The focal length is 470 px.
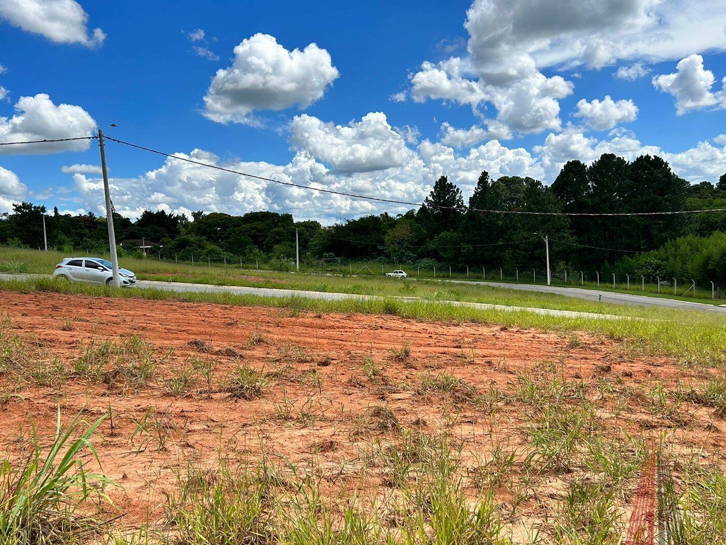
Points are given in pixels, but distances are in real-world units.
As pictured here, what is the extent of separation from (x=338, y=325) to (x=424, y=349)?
3.00m

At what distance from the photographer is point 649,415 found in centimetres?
459

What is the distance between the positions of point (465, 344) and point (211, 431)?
5.60 metres

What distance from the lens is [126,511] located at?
2596 mm

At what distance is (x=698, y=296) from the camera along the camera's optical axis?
1634 inches

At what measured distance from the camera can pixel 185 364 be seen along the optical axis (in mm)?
5768

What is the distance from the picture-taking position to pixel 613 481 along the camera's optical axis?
3.14 m

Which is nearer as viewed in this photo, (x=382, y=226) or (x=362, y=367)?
(x=362, y=367)

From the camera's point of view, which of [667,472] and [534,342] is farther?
[534,342]

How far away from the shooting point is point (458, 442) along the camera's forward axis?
12.2 ft

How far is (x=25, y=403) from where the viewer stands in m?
4.07

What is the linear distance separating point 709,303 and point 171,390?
40.7 meters

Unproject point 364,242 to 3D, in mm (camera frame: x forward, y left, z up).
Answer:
(74690, -126, 4779)

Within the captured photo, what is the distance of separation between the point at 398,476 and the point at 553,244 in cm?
5787

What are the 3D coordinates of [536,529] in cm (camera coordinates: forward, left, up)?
(262, -97, -143)

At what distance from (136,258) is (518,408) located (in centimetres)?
5373

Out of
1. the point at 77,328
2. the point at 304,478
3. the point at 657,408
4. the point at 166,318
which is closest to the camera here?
the point at 304,478

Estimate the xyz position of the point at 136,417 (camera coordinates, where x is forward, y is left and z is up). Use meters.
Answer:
(3.98, 1.96, -1.26)

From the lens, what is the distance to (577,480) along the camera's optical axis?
10.4 feet

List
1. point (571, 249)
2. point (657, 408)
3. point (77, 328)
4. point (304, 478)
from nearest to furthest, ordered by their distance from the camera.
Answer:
point (304, 478) < point (657, 408) < point (77, 328) < point (571, 249)

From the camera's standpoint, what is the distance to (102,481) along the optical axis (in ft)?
8.89

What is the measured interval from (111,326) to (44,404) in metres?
4.55

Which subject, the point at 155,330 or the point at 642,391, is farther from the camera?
the point at 155,330
